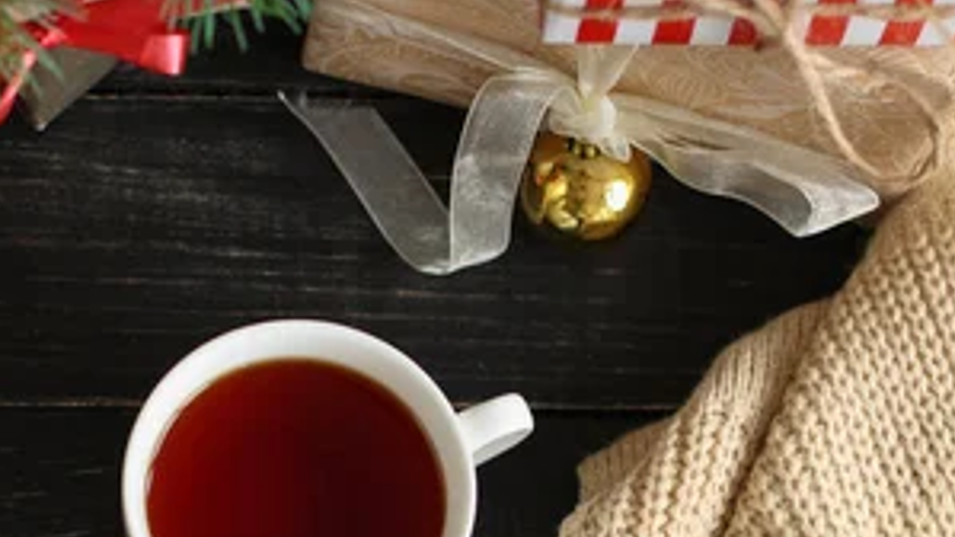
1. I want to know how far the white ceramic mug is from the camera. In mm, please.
773 mm
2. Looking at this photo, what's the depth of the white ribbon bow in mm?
803 mm
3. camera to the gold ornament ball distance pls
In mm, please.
808 mm
